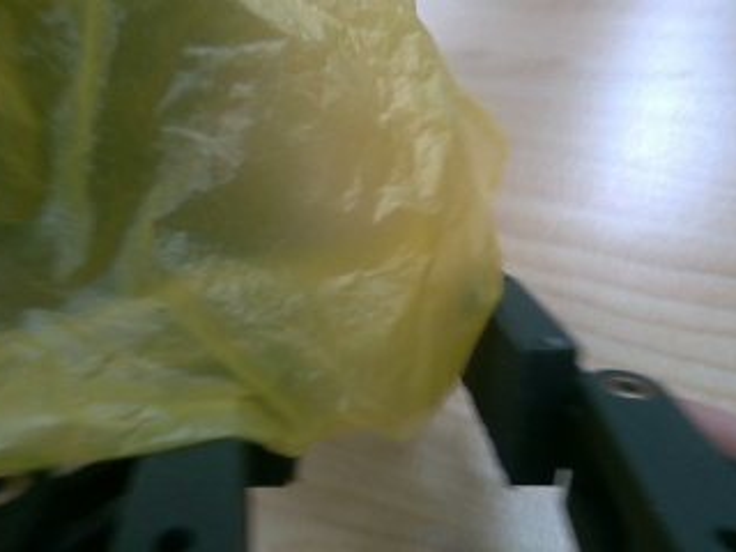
distance camera to the spot at pixel (474, 217) ... 0.081m.
range to the bag at (205, 231) ... 0.069m.
